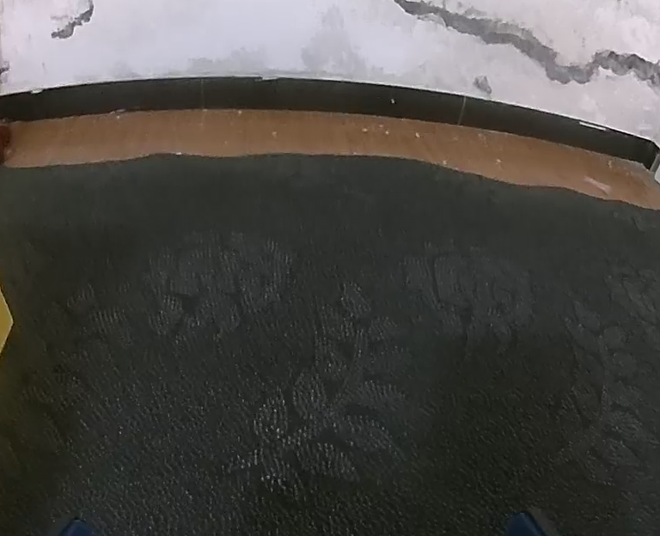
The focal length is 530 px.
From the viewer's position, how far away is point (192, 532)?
190mm

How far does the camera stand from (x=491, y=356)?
0.289 meters

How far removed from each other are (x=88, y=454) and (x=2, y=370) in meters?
0.078

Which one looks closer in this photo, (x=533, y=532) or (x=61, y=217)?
(x=533, y=532)

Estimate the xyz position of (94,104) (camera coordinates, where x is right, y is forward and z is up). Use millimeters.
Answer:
(-697, 1443, 528)

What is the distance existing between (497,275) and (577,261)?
0.275 ft

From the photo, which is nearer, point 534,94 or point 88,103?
point 88,103

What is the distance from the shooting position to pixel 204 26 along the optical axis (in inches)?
53.53

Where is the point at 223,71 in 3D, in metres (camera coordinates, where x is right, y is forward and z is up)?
(-0.299, 1.458, 0.590)

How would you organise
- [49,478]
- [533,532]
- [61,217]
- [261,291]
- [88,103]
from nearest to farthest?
[533,532] < [49,478] < [261,291] < [61,217] < [88,103]

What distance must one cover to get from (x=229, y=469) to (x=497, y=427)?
0.136m

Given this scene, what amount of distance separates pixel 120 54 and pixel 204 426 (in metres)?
1.450

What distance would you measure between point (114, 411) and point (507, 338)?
225 mm

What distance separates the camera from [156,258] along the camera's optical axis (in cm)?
31.6

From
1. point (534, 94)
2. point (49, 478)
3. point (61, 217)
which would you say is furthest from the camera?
point (534, 94)

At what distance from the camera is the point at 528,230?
1.302 ft

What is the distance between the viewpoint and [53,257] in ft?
1.013

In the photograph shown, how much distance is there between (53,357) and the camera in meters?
0.248

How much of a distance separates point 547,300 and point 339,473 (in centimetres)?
19.8

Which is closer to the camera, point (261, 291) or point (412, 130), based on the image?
point (261, 291)

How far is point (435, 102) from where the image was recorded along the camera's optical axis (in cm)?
157.9

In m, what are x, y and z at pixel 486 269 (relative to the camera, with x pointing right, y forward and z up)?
(0.107, 0.349, 0.002)

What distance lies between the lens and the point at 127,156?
50.36 inches
